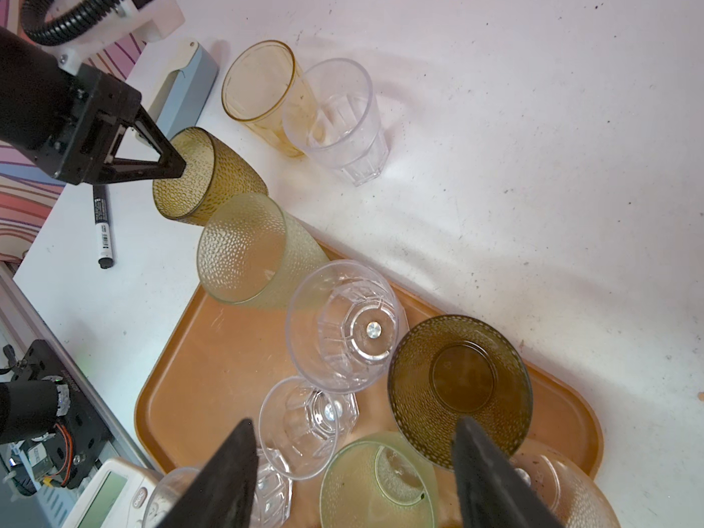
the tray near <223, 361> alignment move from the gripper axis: Left by 13.0 cm, then down by 17.7 cm.
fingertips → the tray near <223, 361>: 30.2 cm.
